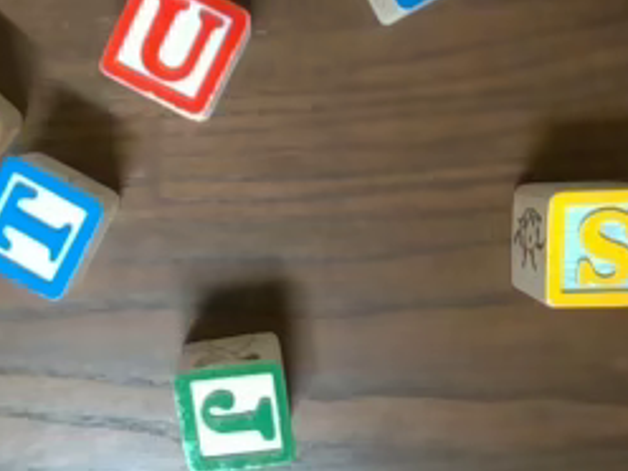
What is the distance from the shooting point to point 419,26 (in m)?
0.243

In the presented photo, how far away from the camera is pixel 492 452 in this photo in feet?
0.853

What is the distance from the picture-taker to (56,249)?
0.697 ft

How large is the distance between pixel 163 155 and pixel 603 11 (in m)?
0.129

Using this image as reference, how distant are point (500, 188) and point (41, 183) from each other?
0.130 meters

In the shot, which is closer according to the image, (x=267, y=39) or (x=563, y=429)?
(x=267, y=39)

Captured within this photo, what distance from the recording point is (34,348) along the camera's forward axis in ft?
0.807

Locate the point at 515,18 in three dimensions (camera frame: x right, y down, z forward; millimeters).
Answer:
(55, -60, 244)

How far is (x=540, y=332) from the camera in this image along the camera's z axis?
0.256 meters

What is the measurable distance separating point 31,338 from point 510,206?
0.149 m

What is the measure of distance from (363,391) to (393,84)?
0.091 meters

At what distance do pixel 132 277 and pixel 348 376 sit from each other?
0.072 metres

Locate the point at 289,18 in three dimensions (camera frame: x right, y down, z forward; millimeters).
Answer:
(-8, -61, 240)

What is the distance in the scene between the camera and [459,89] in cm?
24.6

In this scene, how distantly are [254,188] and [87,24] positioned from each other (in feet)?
0.224

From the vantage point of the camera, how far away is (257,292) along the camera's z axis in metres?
0.249

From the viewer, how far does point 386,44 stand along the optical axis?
9.55 inches

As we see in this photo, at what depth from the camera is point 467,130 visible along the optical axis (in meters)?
0.247

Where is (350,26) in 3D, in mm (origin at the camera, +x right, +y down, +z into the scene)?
(9, -59, 241)
